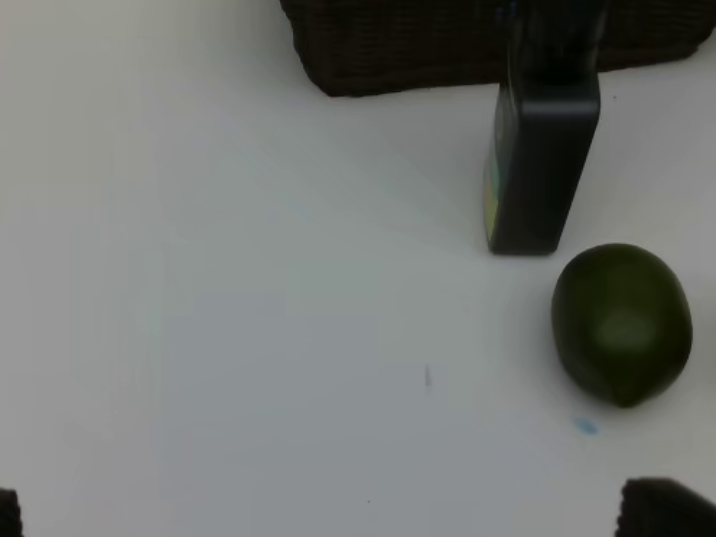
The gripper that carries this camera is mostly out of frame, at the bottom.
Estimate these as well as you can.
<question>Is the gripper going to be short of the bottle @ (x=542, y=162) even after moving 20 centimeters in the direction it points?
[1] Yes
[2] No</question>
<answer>[1] Yes</answer>
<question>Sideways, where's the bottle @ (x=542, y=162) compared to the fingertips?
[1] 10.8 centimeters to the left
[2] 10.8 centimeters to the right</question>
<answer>[2] 10.8 centimeters to the right</answer>
